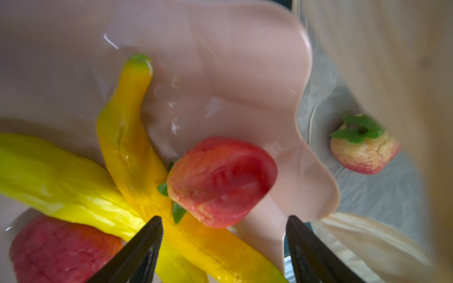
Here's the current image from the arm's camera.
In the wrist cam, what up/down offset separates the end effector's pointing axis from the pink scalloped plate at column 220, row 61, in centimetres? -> Move 8.5 cm up.
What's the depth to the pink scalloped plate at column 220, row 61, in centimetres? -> 7.3 cm or so.
